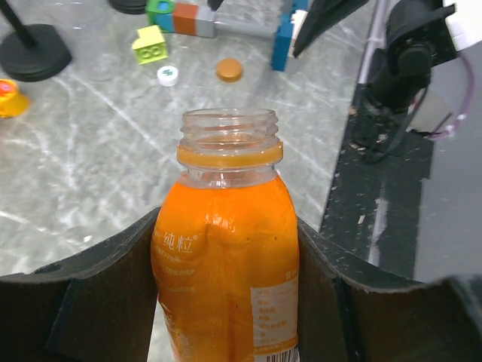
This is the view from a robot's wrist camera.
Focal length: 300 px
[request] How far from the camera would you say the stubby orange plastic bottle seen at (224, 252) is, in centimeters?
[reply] 9.6 centimeters.
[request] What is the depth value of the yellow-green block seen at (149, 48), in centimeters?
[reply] 44.5 centimeters.
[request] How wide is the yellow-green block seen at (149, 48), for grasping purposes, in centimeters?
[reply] 4.8 centimeters.
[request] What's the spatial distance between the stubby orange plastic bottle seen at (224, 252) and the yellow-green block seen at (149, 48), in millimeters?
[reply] 437 millimeters.
